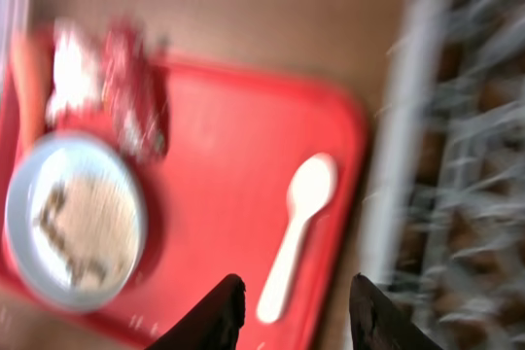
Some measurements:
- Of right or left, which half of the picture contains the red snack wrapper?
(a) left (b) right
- (a)
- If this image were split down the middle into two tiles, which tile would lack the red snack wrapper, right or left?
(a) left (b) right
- (b)
